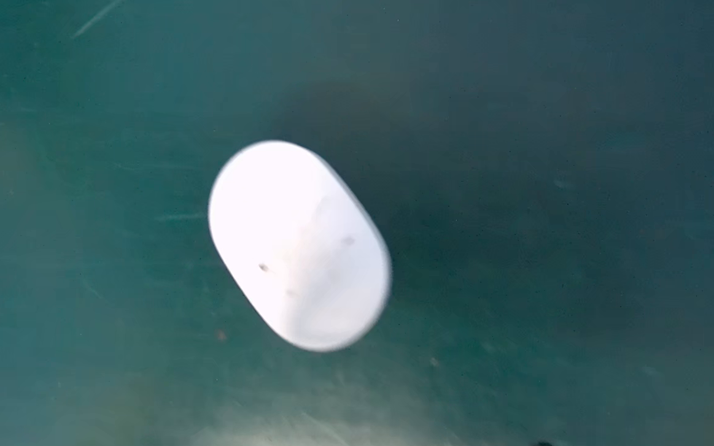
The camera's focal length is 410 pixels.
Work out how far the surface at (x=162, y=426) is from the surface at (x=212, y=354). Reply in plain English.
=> Close to 32 mm.
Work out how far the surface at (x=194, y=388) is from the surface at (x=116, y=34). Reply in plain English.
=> Close to 123 mm.
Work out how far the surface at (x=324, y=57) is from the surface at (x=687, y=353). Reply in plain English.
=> Close to 140 mm.
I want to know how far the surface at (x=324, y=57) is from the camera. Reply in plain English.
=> 138 mm.
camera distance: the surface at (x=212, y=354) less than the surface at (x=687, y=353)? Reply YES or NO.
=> NO
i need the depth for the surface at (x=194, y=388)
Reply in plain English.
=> The depth is 146 mm.
